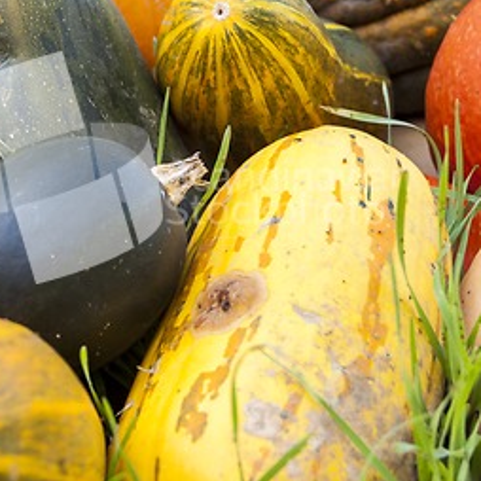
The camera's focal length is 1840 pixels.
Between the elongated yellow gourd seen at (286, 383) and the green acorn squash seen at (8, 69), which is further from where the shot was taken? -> Ranking the green acorn squash seen at (8, 69) and the elongated yellow gourd seen at (286, 383) by depth, the farther comes out as the green acorn squash.
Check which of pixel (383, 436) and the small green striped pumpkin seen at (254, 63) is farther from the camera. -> Between pixel (383, 436) and the small green striped pumpkin seen at (254, 63), the one lying at greater depth is the small green striped pumpkin seen at (254, 63).
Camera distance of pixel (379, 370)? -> Measured from the camera, pixel (379, 370) is 86.6 cm away.
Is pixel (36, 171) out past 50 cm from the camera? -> Yep
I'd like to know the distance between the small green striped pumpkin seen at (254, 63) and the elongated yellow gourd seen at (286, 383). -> The distance from the small green striped pumpkin seen at (254, 63) to the elongated yellow gourd seen at (286, 383) is 24.0 cm.
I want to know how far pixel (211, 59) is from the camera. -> The depth of pixel (211, 59) is 103.1 cm.
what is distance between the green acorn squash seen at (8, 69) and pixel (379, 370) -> The distance separating the green acorn squash seen at (8, 69) and pixel (379, 370) is roughly 26.9 cm.
